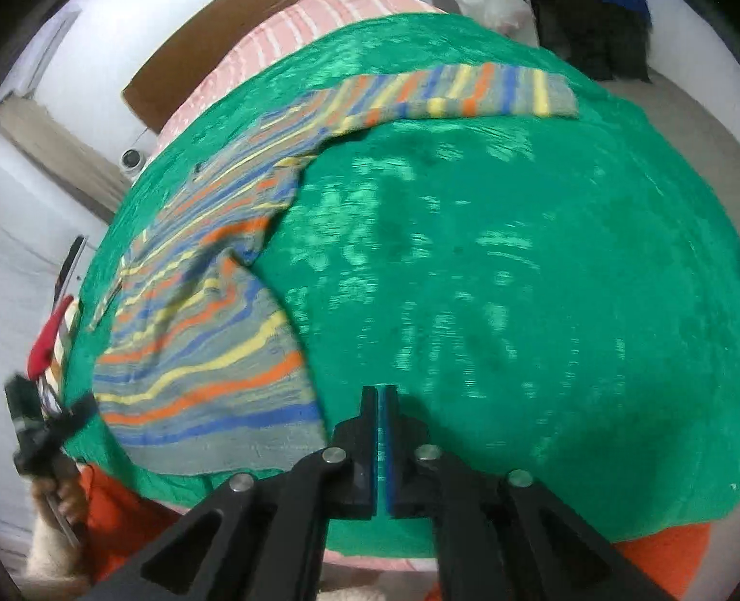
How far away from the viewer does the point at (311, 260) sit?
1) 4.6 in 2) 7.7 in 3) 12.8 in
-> 2) 7.7 in
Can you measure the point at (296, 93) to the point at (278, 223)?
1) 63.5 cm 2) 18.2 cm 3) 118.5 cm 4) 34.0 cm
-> 4) 34.0 cm
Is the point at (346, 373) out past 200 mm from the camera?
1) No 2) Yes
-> 1) No
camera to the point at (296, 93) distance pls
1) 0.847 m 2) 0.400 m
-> 2) 0.400 m
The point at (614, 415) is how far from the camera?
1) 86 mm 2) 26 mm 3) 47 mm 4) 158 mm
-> 1) 86 mm
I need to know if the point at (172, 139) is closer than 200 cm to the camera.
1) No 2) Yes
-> 2) Yes
